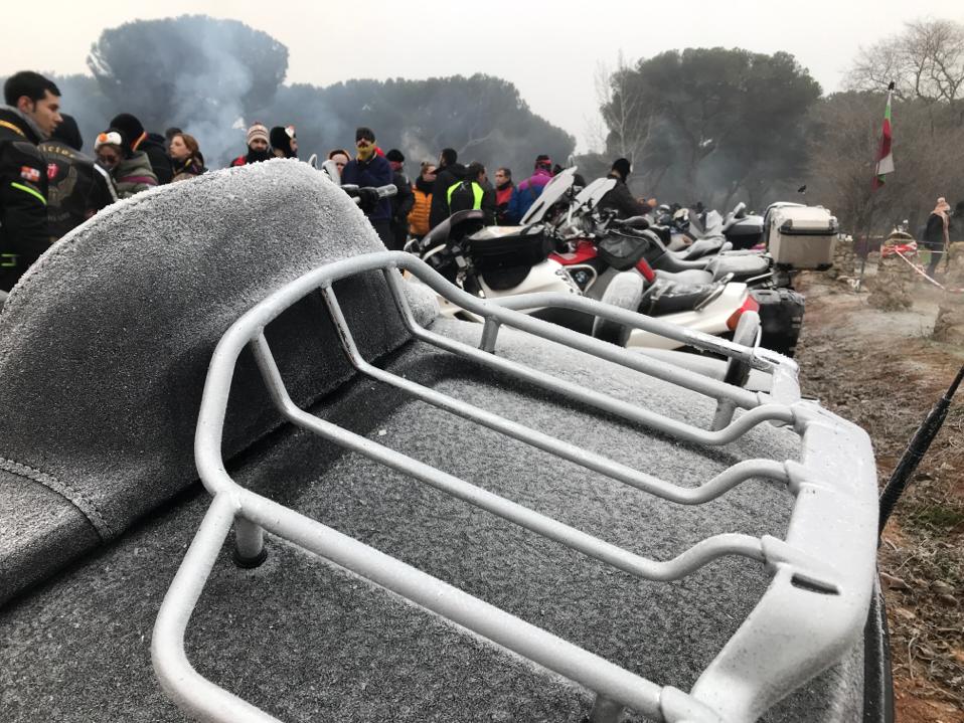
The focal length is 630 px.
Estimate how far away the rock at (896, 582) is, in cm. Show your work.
Edges: (880, 578), (910, 588)
Actual span ≈ 11.9 cm
Span in the image = √((910 − 880)² + (588 − 578)²) = 32 px
Distance = focal length × actual span / span in the image = 630 × 11.9 / 32 = 234.3 cm
